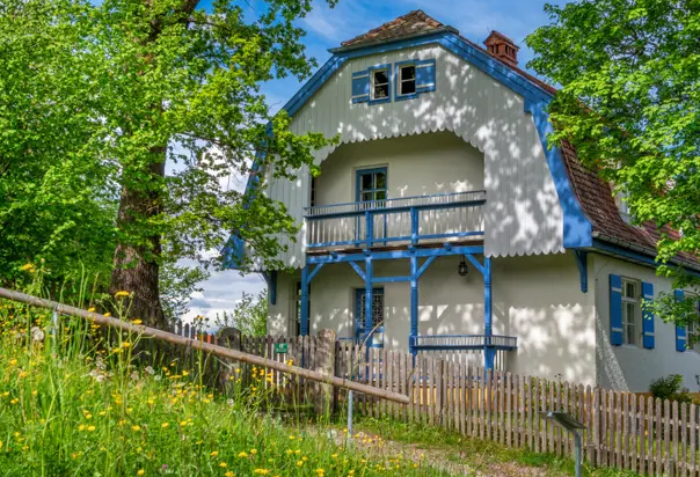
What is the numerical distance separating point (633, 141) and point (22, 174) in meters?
9.63

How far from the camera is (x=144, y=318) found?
13.7 metres

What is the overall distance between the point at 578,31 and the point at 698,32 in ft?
7.53

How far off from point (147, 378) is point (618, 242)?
41.9 ft

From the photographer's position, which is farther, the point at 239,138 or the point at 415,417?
the point at 239,138

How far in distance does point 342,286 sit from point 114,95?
907 centimetres

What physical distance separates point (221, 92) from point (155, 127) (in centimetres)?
150

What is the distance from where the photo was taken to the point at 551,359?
57.4 feet

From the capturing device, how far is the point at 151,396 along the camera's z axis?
580cm

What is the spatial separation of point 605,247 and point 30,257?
10909 millimetres

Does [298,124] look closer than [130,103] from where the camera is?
No

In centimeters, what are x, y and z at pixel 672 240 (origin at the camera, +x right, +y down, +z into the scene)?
(532, 3, 1364)

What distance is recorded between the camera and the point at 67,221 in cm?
1226

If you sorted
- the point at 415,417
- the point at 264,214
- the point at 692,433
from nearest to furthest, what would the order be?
the point at 692,433 < the point at 415,417 < the point at 264,214

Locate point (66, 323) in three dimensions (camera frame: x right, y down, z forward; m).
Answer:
(-3.47, 1.04, 10.22)

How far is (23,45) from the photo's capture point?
521 inches

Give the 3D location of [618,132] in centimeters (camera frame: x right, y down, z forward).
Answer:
(479, -189, 1476)

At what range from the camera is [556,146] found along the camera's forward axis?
54.9ft

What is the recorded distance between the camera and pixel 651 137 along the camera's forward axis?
12.9 metres

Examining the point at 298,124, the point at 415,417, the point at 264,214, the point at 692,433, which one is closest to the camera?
the point at 692,433

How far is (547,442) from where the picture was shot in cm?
1243

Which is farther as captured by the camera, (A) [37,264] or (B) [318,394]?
(B) [318,394]

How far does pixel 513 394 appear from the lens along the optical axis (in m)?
12.9
